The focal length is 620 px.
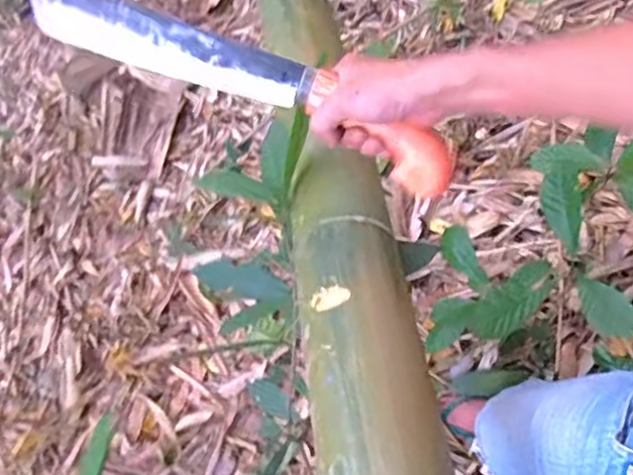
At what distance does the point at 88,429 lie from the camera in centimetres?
169.9

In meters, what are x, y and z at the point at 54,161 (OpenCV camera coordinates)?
(-1.066, -0.310, 2.636)

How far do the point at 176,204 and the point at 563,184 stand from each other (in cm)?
143.2

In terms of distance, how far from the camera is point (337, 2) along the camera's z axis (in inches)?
97.64

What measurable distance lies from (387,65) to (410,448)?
13.65 inches

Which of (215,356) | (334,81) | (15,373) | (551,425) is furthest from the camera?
(15,373)

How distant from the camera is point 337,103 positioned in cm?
50.9

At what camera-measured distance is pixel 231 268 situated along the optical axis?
0.970 metres

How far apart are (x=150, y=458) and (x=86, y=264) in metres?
0.801

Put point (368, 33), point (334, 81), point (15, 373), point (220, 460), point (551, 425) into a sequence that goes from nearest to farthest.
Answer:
point (334, 81)
point (551, 425)
point (220, 460)
point (15, 373)
point (368, 33)

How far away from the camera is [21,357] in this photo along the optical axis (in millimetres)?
2067

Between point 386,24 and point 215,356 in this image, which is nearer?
point 215,356

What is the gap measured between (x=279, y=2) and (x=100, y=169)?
1379mm

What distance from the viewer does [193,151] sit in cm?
224.1

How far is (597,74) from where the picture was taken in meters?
0.412

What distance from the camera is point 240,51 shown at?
54.4 cm

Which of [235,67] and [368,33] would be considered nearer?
[235,67]

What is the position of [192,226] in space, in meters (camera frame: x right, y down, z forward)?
(-0.393, -0.036, 2.025)

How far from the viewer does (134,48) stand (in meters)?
0.569

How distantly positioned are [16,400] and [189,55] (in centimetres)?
174.8

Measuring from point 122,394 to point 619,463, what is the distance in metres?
1.493

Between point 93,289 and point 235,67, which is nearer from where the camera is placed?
point 235,67

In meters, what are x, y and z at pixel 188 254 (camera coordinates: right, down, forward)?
(-0.395, 0.053, 1.972)
